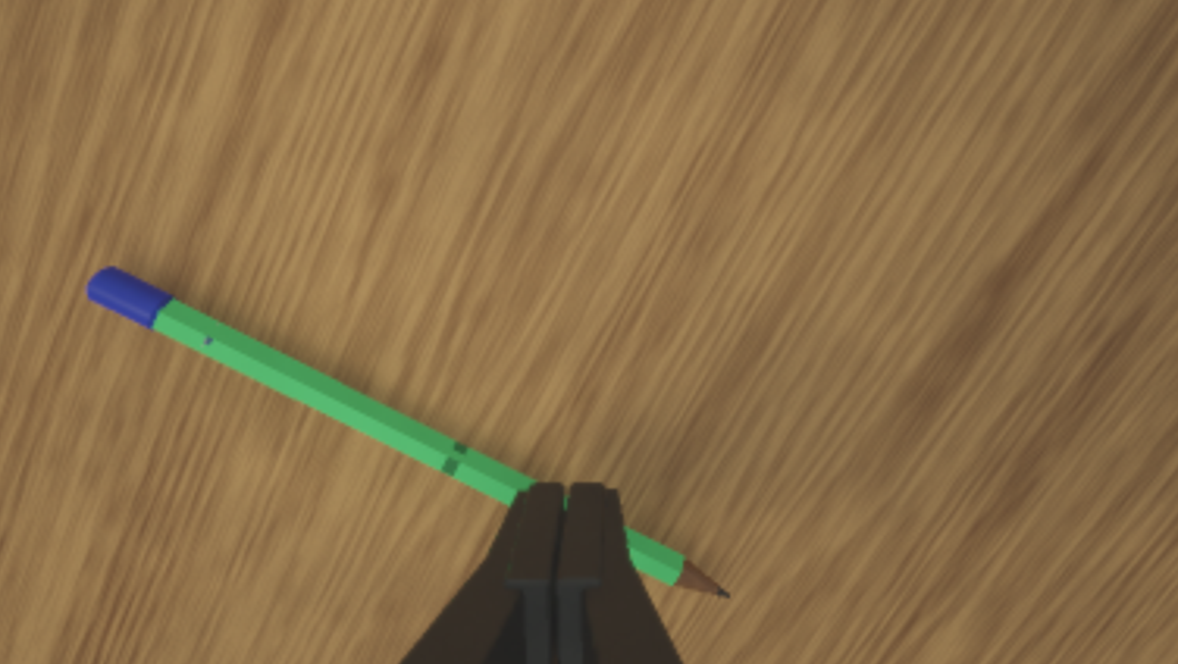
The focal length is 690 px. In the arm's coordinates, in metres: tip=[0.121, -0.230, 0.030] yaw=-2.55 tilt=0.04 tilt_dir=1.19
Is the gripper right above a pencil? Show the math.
Pencil: pixel (352, 408)
Where the gripper would land: (578, 485)
Gap right in the picture ≈ -0.043 m
Gap up in the picture ≈ 0.020 m
Picture right, in the arm's axes = (cos(yaw), sin(yaw)) = (cos(-2.55), sin(-2.55)) = (-0.830, -0.558)
Picture up, in the arm's axes = (-sin(yaw), cos(yaw)) = (0.558, -0.830)
Move = gap right × picture right + gap up × picture up = -0.043 × (-0.830, -0.558) + 0.020 × (0.558, -0.830) = (0.047, 0.007) m
Goal = tip + move = (0.121, -0.230) + (0.047, 0.007) = (0.168, -0.223) m
Distance to move = √(0.047² + 0.007²) = 0.048 m
Lined up (within 0.02 m)? 0.048 ≥ 0.02, so no
